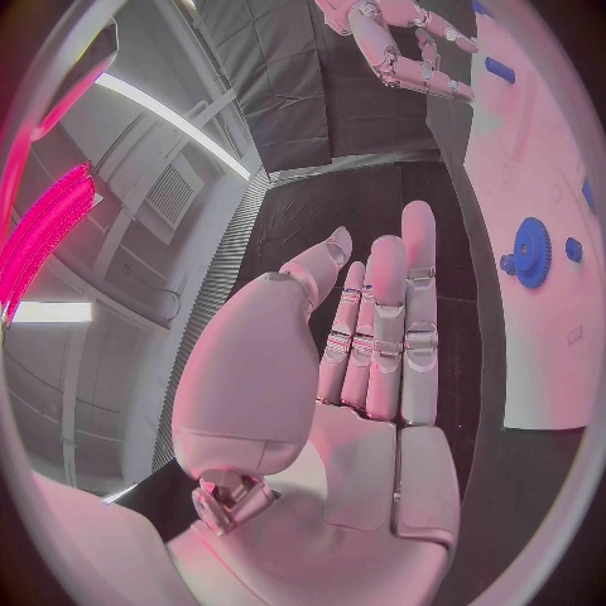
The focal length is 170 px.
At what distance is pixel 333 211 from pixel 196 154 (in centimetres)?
189.5

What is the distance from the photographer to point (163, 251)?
1.390 m

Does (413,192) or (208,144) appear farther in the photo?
(208,144)

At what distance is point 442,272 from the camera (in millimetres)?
619

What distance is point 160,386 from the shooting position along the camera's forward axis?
1062mm

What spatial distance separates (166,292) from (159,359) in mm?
539

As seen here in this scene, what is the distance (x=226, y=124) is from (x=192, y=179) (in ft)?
3.428

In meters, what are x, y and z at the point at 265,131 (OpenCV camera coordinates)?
(-0.293, -1.001, 0.991)

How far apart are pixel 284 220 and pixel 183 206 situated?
1295mm

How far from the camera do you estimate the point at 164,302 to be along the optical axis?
1337 millimetres

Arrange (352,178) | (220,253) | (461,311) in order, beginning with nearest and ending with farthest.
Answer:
(461,311) < (352,178) < (220,253)

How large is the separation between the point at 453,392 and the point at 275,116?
1.550 m

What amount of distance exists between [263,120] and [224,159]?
2.119 feet

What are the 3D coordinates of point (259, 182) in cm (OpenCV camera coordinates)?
(-47.1, -98.8, 153.7)

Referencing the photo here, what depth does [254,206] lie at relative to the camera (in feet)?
4.502

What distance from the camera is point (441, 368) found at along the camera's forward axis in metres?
0.525

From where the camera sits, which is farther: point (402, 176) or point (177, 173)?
point (177, 173)

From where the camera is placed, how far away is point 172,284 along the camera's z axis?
4.534 ft

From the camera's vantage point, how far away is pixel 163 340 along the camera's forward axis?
1209 mm

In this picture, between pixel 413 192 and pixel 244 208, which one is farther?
pixel 244 208

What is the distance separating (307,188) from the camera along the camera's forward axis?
1156 millimetres

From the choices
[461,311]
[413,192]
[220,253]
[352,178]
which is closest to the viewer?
[461,311]

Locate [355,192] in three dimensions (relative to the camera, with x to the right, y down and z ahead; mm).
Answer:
(303, -554, 953)
